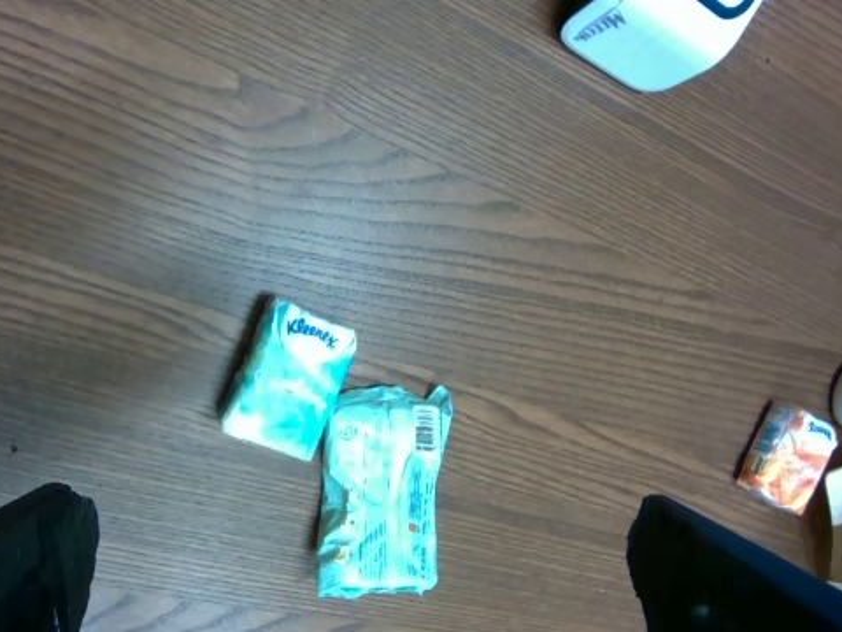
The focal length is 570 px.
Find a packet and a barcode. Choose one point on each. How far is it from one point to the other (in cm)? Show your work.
Packet: pixel (386, 429), depth ≈ 32.3 cm
Barcode: pixel (427, 413), depth ≈ 33.2 cm
Offset in the image plane ≈ 2.5 cm
Depth offset = 33.2 − 32.3 = 0.9 cm
Straight-line distance = √(offset in the image plane² + depth offset²) = √(2.5² + 0.9²) = 2.7 cm
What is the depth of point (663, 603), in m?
0.09
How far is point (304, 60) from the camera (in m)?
0.31
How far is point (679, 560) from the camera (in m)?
0.08
